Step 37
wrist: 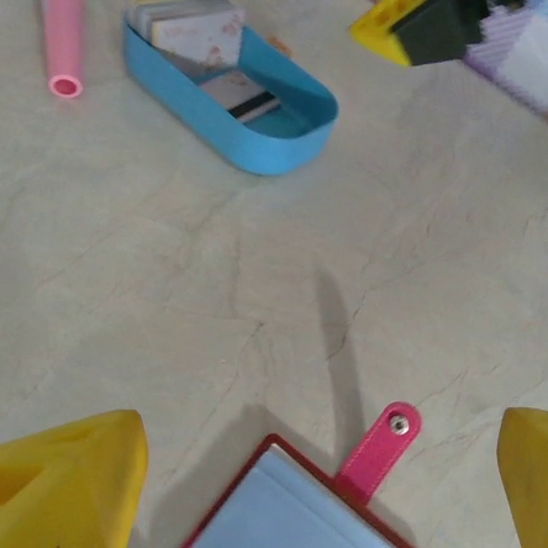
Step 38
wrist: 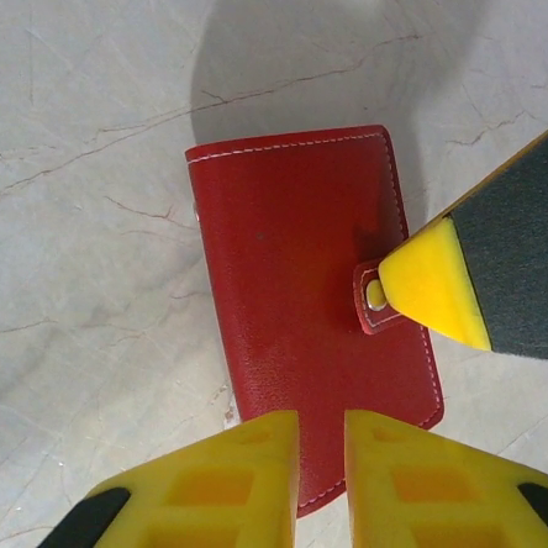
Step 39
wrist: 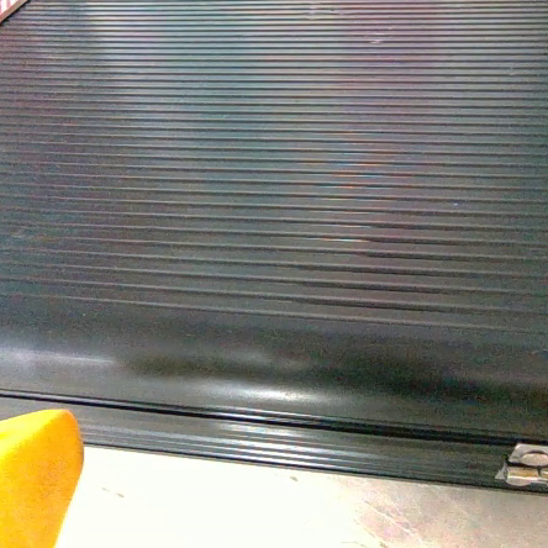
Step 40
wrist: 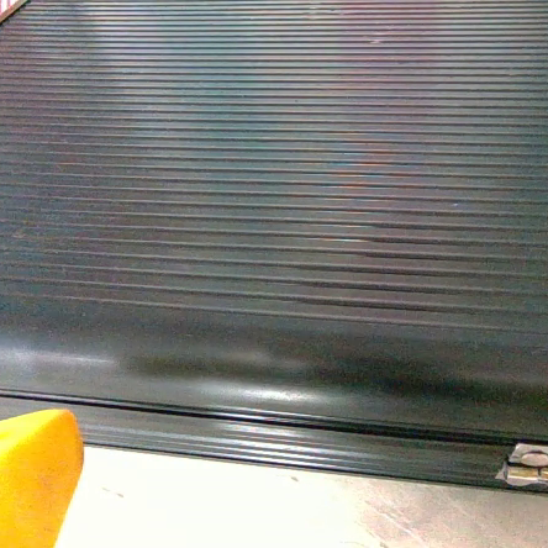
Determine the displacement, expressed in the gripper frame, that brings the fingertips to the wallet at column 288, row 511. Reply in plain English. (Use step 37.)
Head 0.015 m left, 0.140 m down and 0.086 m forward.
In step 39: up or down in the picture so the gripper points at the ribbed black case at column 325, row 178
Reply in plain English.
In the picture, up.
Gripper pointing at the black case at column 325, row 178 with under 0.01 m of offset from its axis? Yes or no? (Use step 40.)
no
